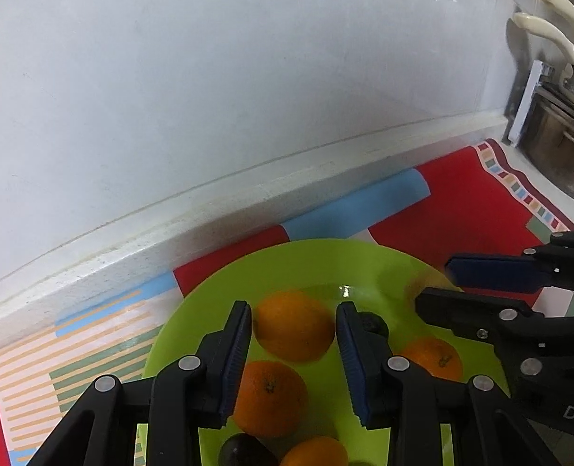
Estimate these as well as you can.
Query: Does the spot at pixel (240,363) lie beyond 70 millimeters of the camera?
Result: yes
Query: Find a dark round fruit and give the pixel.
Result: (245,458)
Query: Give a pixel on a lime-green plate, and its distance along the optical axis in mm.
Result: (184,326), 158 millimeters
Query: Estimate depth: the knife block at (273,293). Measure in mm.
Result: not visible
